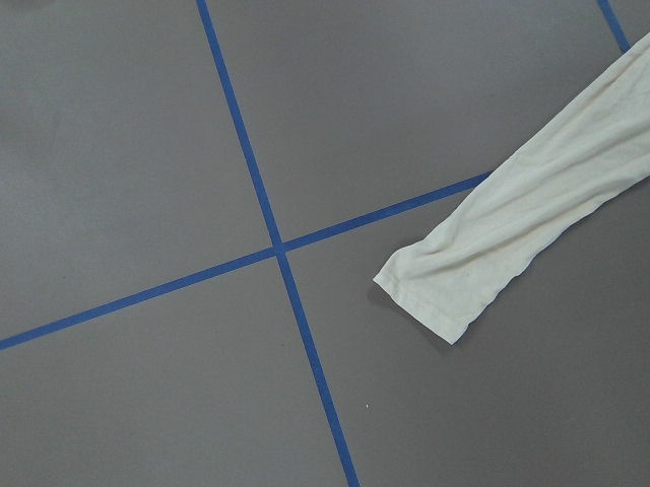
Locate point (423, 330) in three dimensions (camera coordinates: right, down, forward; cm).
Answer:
(9.4, 8.1, 45.7)

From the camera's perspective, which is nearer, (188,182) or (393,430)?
(393,430)

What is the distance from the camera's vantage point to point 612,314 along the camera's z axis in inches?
17.44

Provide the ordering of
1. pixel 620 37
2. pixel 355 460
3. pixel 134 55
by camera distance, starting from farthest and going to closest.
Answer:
pixel 134 55, pixel 620 37, pixel 355 460

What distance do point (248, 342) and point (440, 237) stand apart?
21.6 cm

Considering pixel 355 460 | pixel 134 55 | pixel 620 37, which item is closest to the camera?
pixel 355 460

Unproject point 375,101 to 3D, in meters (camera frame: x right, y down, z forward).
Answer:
(0.052, -0.152, 0.495)

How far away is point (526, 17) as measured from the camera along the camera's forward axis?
49.3 cm

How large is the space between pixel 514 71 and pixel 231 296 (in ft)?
1.218

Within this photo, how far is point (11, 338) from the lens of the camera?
0.494 metres

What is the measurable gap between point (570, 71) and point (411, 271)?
0.863 feet

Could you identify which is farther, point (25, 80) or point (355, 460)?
point (25, 80)

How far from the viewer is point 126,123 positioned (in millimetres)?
518

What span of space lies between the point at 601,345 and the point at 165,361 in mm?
421

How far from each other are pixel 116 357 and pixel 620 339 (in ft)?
1.608

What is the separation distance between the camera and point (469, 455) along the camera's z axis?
0.437 metres

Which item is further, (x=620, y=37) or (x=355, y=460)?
(x=620, y=37)

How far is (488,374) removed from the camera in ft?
1.463

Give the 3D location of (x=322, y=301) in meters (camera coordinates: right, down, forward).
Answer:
(-0.003, 0.055, 0.470)

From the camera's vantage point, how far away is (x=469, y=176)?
475 millimetres

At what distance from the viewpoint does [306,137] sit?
1.630ft

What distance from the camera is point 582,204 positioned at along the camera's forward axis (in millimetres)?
457

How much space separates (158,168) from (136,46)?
148 mm
